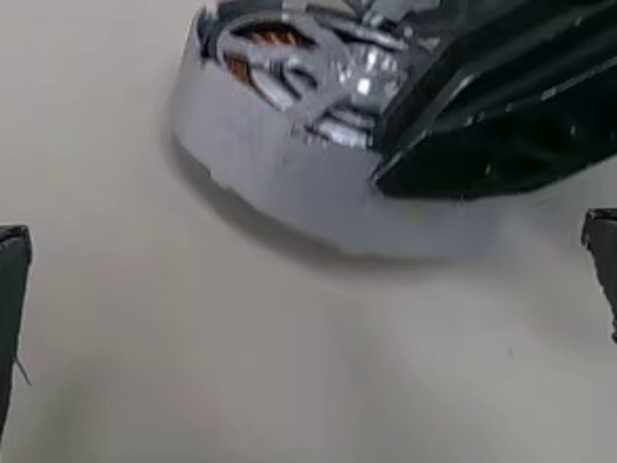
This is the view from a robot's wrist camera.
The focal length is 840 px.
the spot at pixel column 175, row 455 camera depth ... 14.9 centimetres
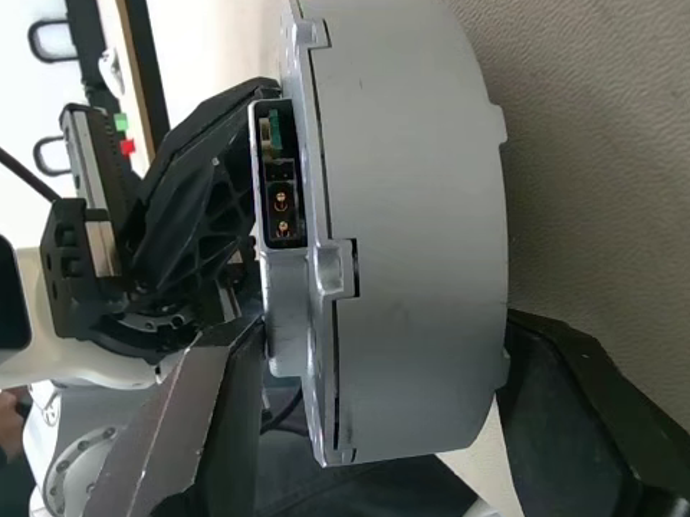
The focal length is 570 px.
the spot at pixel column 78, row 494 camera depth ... 24.3 centimetres
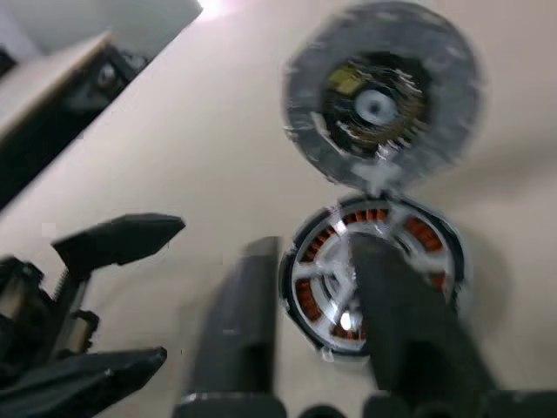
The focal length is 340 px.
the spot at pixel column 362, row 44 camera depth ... 14.2 centimetres
